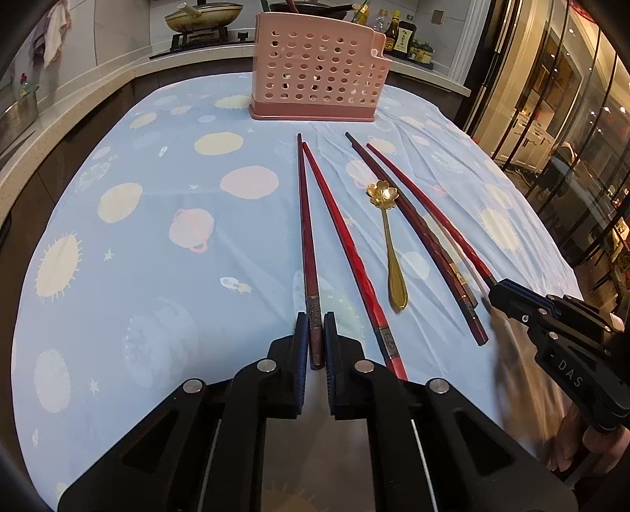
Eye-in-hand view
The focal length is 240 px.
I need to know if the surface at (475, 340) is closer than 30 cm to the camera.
Yes

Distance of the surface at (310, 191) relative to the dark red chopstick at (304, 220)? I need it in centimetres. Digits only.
3

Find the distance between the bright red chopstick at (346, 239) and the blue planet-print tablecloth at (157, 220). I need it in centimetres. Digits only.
14

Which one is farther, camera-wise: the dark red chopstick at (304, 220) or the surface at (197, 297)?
dark red chopstick at (304, 220)

